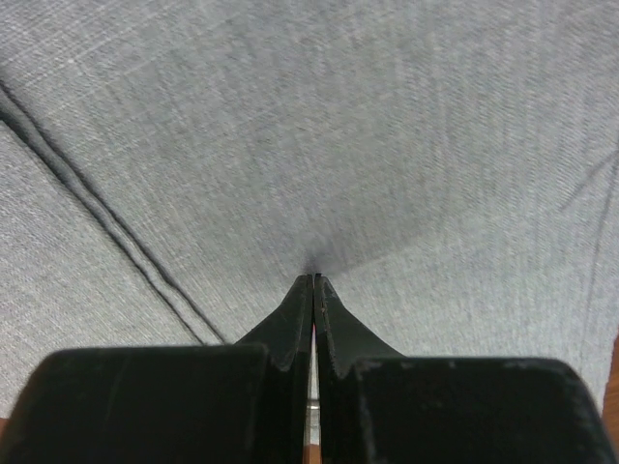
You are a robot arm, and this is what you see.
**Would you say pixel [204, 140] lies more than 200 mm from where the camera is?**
No.

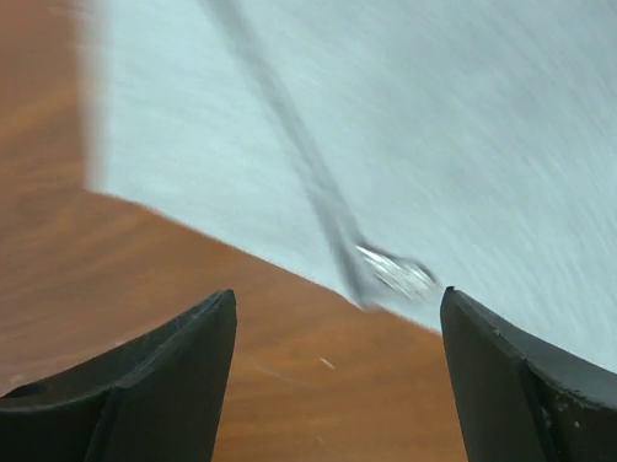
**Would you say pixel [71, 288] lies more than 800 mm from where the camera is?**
No.

